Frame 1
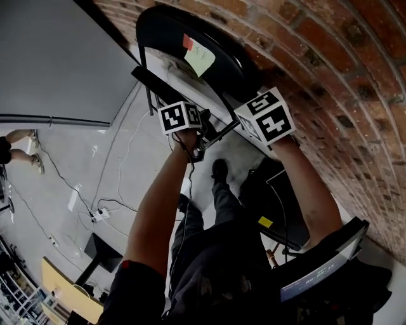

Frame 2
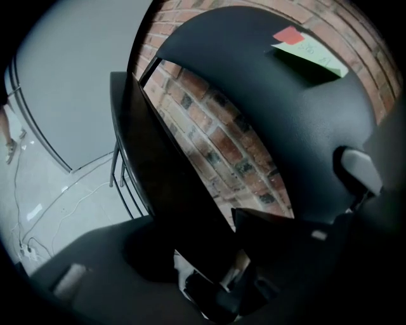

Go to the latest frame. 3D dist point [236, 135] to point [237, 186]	15.1 cm
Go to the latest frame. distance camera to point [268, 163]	19.6 cm
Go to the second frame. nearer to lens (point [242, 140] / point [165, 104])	point [242, 140]
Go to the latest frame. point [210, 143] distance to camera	26.4 cm
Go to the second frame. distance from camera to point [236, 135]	21.3 cm
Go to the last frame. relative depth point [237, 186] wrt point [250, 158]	5.8 cm
